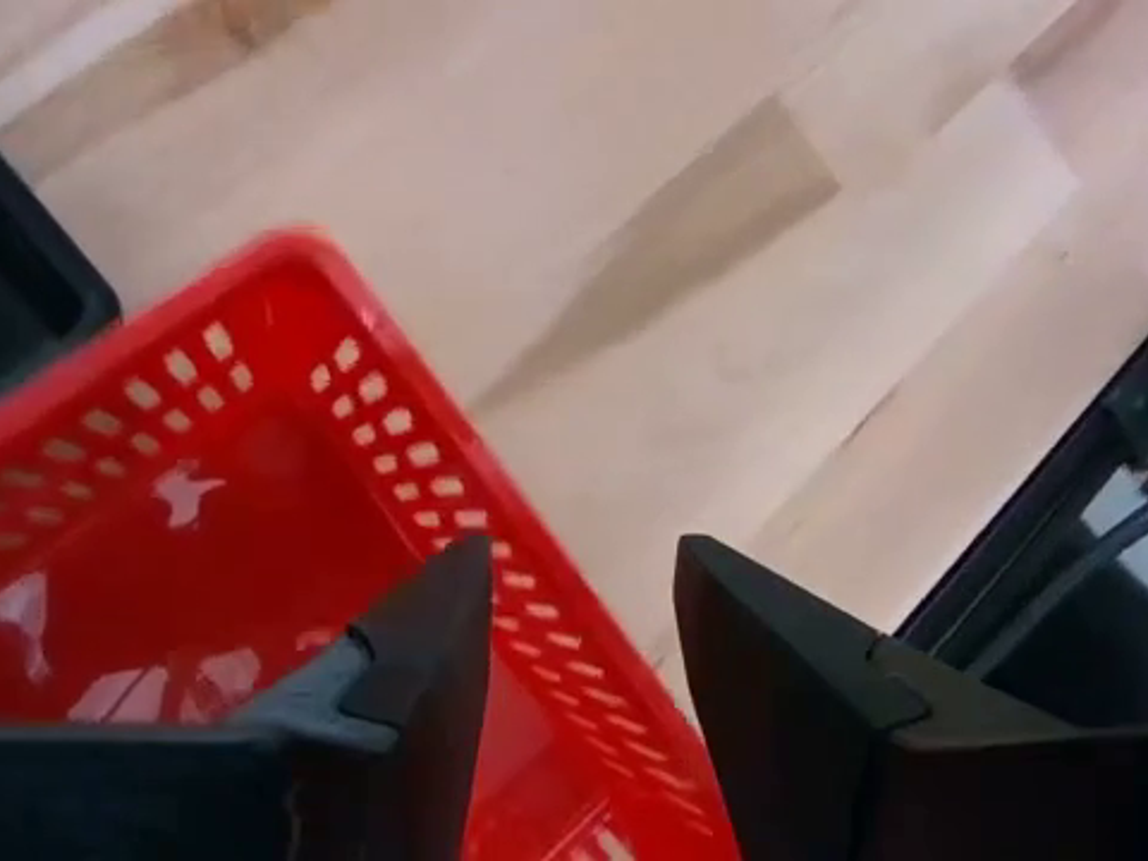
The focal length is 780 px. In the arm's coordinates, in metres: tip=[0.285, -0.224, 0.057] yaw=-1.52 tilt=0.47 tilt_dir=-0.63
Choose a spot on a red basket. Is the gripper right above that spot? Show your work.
Red basket: at (115, 551)
Going straight down, the gripper lands at: (546, 551)
Offset right in the picture ≈ -0.076 m
Offset up in the picture ≈ -0.004 m
Picture right, in the arm's axes = (cos(yaw), sin(yaw)) = (cos(-1.52), sin(-1.52)) = (0.051, -0.999)
Picture up, in the arm's axes = (-sin(yaw), cos(yaw)) = (0.999, 0.051)
Move = offset right · picture right + offset up · picture up = -0.076 · (0.051, -0.999) + (-0.004) · (0.999, 0.051) = (-0.008, 0.076) m
Target = tip + move = (0.285, -0.224) + (-0.008, 0.076) = (0.277, -0.148) m
Distance to move = √((-0.008)² + 0.076²) = 0.076 m
Lined up (within 0.02 m)? 0.076 ≥ 0.02, so no
